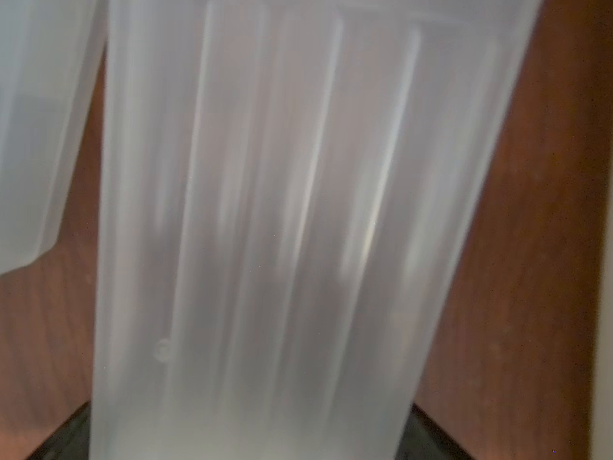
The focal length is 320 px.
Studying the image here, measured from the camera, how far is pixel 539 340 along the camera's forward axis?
0.334 ft

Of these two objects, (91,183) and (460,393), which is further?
(460,393)

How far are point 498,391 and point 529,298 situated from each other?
0.091ft

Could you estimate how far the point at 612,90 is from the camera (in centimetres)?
8.6

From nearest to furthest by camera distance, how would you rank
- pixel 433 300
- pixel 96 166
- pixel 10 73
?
pixel 10 73, pixel 96 166, pixel 433 300

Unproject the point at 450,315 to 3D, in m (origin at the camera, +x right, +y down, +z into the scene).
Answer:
(0.038, 0.022, 0.098)

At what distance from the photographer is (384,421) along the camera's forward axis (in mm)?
102

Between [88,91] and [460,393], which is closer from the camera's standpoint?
[88,91]

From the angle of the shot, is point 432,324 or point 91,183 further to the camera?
point 432,324

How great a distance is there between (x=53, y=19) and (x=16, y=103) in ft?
0.06

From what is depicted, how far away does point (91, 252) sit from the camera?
83mm

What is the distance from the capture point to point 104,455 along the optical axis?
0.275 ft

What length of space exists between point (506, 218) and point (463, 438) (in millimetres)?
64

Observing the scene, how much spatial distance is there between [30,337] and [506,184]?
0.456 ft

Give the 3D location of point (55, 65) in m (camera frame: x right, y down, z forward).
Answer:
(-0.053, -0.033, 0.060)

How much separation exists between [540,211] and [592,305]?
29 millimetres

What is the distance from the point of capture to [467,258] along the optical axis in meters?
0.09

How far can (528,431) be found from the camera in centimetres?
10.9

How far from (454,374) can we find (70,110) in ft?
0.40

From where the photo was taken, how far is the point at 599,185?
92 mm

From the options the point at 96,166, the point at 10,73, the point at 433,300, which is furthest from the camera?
the point at 433,300

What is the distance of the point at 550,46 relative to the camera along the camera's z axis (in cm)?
8.3

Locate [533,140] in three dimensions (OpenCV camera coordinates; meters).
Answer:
(0.053, -0.020, 0.088)
